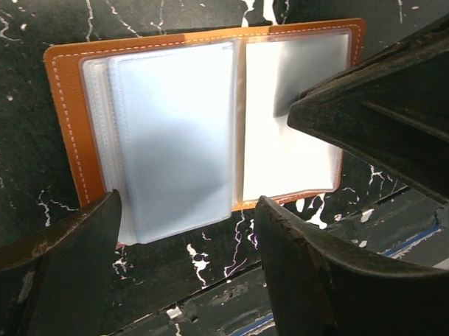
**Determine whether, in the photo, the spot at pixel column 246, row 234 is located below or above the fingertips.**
below

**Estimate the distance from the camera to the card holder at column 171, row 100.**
14 centimeters

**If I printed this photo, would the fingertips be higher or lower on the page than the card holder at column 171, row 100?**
lower

